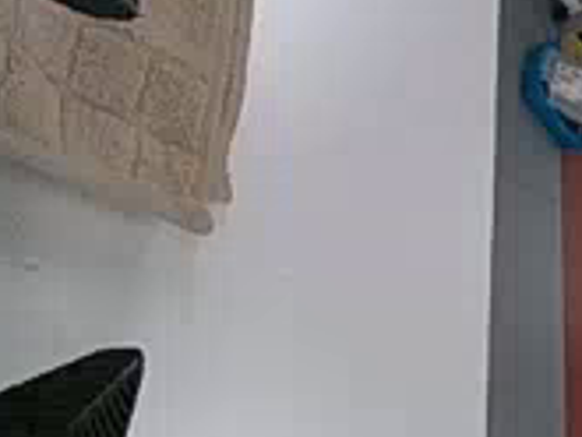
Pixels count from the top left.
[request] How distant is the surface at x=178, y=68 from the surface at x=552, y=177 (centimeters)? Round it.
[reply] The distance is about 211 centimeters.
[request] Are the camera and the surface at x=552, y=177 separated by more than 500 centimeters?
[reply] no
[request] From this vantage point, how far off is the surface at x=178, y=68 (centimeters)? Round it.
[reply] Maybe 32 centimeters.
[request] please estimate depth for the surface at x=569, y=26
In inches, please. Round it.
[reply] Depth: 91 inches.
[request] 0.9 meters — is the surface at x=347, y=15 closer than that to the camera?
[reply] yes
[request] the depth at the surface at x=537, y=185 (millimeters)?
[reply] Roughly 2181 millimeters from the viewpoint.
